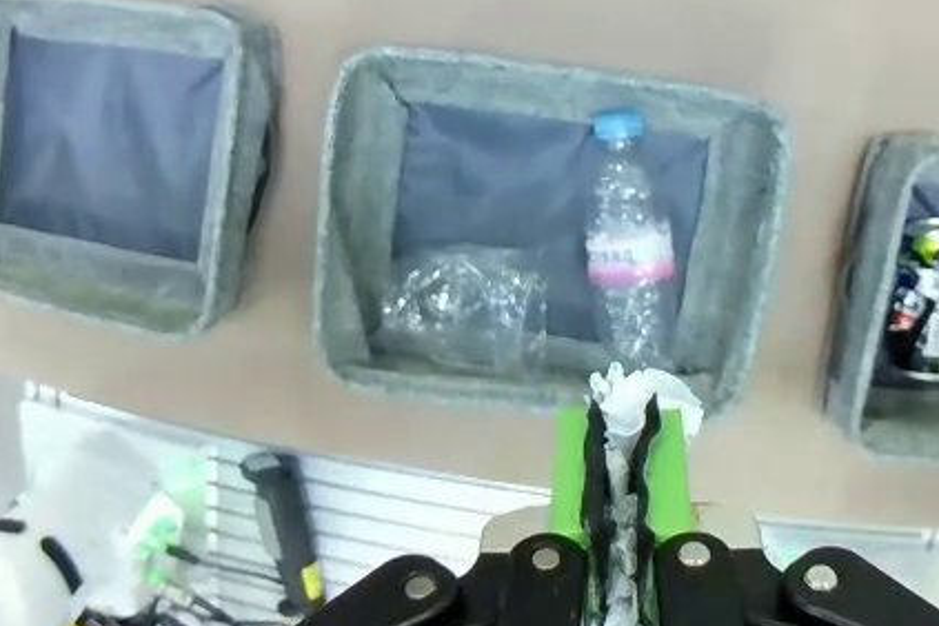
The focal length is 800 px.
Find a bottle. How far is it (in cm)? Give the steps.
Position in the image: (627, 225)
Edges: (587, 239), (671, 239)
Span in pixels = 671 - 587 = 84 px
Actual span ≈ 5.6 cm
Distance = focal length × actual span / span in pixels = 800 × 5.6 / 84 = 53.3 cm
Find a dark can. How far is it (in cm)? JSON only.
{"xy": [929, 296], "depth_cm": 54.9}
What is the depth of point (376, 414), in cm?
59.7
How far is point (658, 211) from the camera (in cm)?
53.5
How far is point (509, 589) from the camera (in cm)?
10.1
